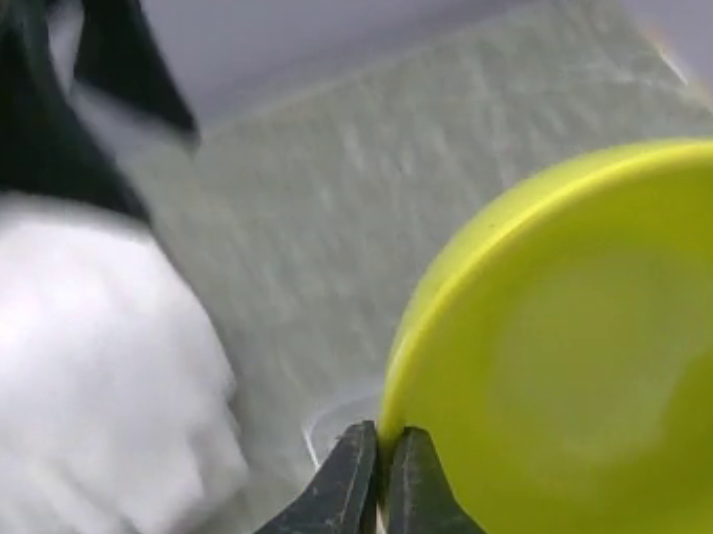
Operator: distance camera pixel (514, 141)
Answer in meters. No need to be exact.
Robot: around 0.75m
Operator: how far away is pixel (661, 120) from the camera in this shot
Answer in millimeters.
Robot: around 737mm
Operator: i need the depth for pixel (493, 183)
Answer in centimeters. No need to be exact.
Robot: around 73cm
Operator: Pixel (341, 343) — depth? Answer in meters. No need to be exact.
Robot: around 0.66m
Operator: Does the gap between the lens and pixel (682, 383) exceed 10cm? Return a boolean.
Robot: true
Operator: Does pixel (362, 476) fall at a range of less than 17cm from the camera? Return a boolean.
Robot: true
